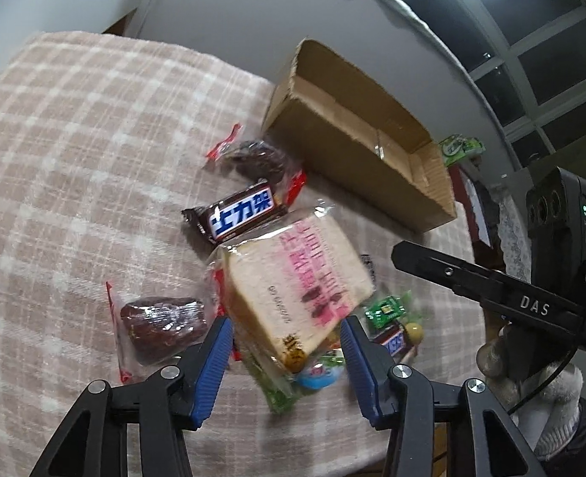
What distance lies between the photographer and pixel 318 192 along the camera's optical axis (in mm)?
252

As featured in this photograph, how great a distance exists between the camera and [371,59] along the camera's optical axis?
58.6 centimetres

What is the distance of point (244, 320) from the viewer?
0.143 metres

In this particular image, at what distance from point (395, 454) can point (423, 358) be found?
266mm

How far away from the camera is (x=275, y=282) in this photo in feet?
0.493

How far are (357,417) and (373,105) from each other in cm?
38.3

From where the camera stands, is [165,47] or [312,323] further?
[165,47]

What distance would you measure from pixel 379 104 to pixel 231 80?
0.209 meters

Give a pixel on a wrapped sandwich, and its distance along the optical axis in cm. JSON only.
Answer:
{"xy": [293, 286], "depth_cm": 15.5}

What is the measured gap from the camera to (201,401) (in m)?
0.068

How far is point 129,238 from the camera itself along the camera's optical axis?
0.472 feet

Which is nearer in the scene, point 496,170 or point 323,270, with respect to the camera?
point 323,270

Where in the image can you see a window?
(555, 69)

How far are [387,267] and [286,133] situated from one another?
17.4cm

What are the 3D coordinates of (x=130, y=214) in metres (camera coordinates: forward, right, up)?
(0.149, -0.108, 0.017)

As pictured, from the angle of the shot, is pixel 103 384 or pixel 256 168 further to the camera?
pixel 256 168

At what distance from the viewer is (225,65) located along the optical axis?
0.249 metres

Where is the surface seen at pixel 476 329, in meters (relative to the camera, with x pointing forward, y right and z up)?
(0.361, 0.332, -0.157)

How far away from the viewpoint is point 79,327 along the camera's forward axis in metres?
0.107
